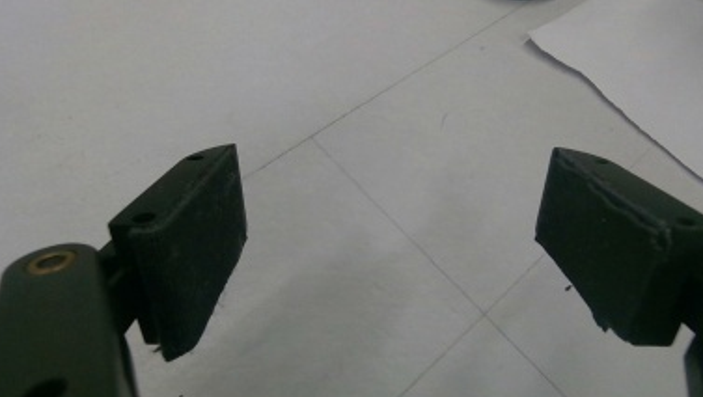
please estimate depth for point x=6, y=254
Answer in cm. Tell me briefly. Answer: Point x=6, y=254 lies at roughly 13.7cm from the camera.
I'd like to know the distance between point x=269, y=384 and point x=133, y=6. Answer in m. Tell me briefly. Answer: Point x=269, y=384 and point x=133, y=6 sit about 0.190m from each other.
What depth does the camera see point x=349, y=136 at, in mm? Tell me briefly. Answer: Point x=349, y=136 is at a depth of 163mm.
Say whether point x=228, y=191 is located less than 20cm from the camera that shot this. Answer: Yes.
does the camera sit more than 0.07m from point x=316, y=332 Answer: Yes.
